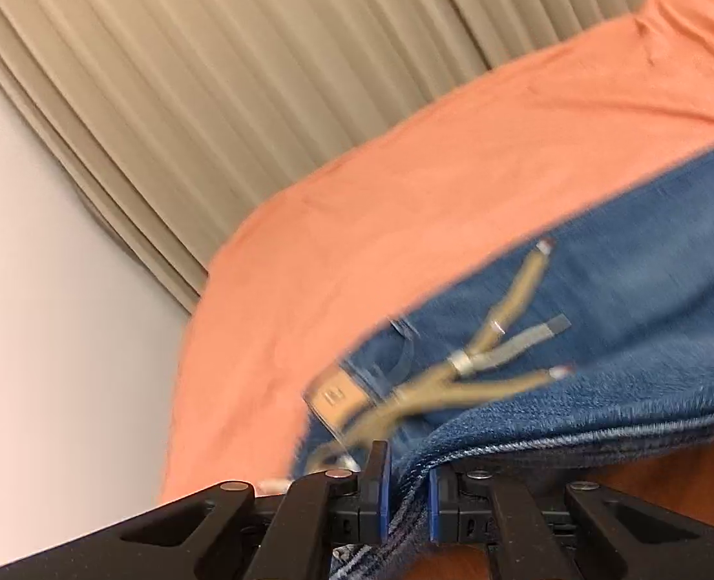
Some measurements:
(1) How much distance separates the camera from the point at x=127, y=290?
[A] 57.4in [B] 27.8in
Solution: A
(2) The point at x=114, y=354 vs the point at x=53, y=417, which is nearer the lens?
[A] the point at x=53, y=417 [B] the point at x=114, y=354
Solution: A
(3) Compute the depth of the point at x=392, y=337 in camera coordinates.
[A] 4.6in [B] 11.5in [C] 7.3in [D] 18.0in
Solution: D
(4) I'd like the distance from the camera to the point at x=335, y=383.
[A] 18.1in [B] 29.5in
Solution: A
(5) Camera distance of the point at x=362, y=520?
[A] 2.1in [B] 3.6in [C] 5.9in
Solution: B
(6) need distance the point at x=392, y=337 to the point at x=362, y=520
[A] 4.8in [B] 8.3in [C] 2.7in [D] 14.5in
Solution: D
